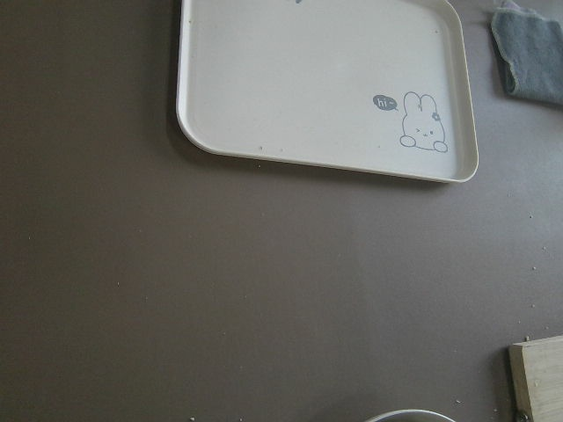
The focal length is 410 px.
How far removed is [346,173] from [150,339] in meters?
0.214

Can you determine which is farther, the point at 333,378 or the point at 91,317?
the point at 333,378

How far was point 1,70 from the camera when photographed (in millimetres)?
284

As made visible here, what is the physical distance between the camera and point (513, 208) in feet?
1.454

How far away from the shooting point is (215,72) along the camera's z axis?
345 mm

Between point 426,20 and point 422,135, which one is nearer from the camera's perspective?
point 422,135

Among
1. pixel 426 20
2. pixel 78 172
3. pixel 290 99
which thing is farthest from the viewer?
pixel 426 20

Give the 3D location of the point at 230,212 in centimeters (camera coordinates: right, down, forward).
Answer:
(-4.0, -0.1, 32.4)

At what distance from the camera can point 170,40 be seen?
13.26 inches

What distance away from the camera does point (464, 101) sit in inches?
17.62

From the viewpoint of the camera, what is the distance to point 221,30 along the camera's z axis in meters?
0.355

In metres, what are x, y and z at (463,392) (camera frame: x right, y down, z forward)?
(0.163, 0.162, 0.368)

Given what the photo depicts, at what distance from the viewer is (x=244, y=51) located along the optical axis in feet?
1.181

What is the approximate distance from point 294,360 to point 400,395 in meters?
0.102

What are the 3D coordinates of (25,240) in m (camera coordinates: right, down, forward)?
(-0.168, 0.018, 0.268)

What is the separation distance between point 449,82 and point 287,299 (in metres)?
0.304

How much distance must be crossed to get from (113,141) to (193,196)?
71 mm

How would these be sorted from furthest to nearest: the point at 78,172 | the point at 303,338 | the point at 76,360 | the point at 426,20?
the point at 426,20 → the point at 303,338 → the point at 78,172 → the point at 76,360

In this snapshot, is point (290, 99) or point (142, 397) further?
point (290, 99)

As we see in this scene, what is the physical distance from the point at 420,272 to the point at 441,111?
176mm

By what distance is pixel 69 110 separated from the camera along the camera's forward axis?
11.63 inches

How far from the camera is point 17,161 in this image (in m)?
0.276

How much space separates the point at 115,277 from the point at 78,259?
27mm
